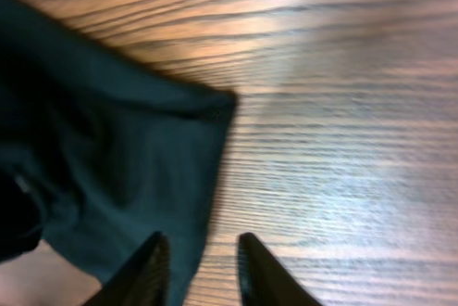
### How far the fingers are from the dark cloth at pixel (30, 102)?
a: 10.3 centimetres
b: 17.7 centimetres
b

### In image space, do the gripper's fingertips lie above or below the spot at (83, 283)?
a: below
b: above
b

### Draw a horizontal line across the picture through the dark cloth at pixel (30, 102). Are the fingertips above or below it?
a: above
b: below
b

